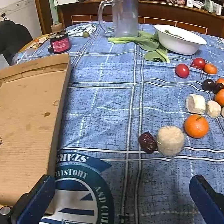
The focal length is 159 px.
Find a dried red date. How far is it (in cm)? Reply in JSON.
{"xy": [148, 142], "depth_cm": 19.6}
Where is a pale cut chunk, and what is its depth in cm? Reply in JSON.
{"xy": [169, 140], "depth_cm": 17.9}
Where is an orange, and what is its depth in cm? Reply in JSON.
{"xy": [196, 126], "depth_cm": 19.9}
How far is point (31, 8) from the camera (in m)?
1.01
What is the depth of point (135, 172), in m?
0.18
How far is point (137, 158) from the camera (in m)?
0.20
